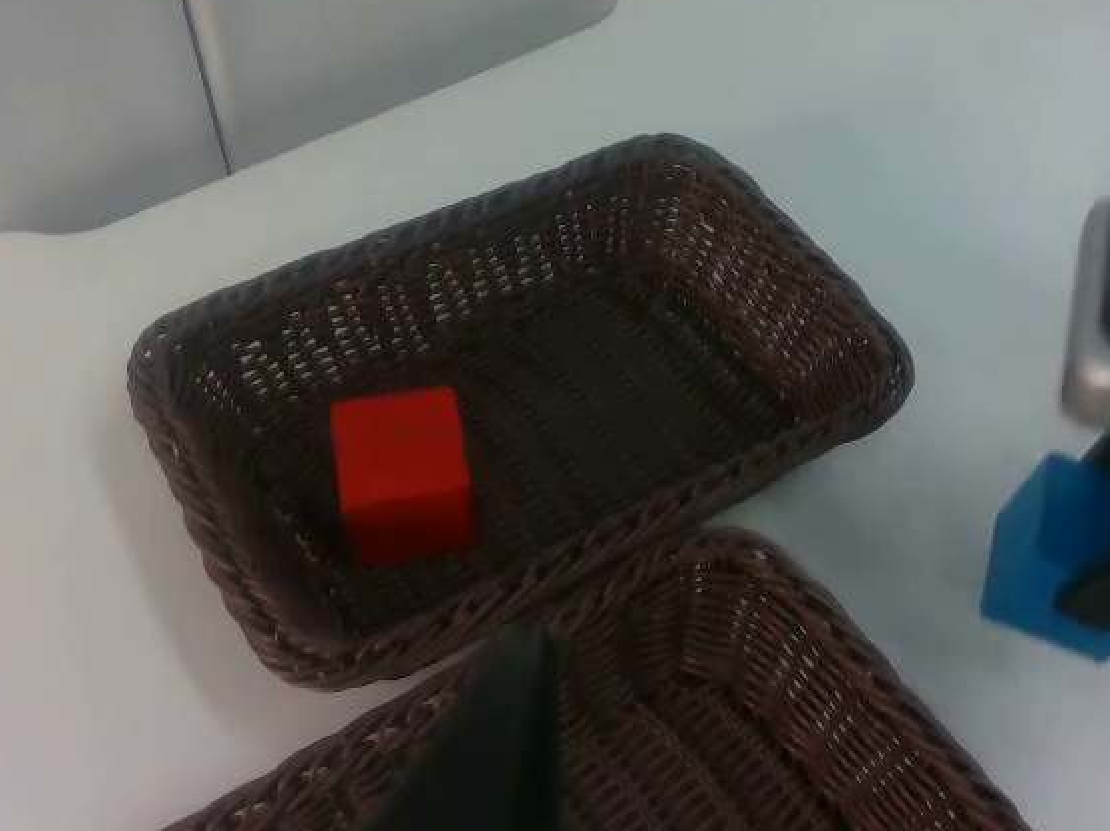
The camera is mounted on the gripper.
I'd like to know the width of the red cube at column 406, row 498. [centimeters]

5.0cm wide.

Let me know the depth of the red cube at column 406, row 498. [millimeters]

Maybe 464mm.

